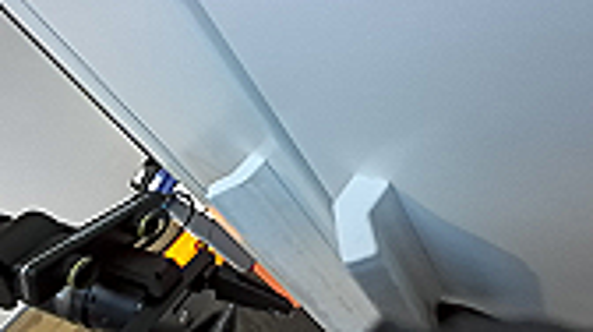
How much distance separates the camera from the spot at (435, 93)? Report lengths in inches.
Answer:
2.6
What's the z-distance of the spot at (277, 181) from the camera? Report lengths in inches.
Answer:
5.8
Measure how much further back the spot at (58, 305) is relative to the spot at (305, 227). Report lengths in inches.
Answer:
2.9
More than 2 inches between the camera and the spot at (330, 37)?
Answer:
Yep
Is the spot at (513, 203) nearer the camera than the spot at (333, 277) is?
Answer:
Yep
Quick check: how far is the spot at (277, 181) from the spot at (513, 203)? Report lengths in inches.
Answer:
3.7
Measure how far the spot at (58, 305) and the spot at (435, 93) are from each other. Report lengths in inches.
Answer:
11.4
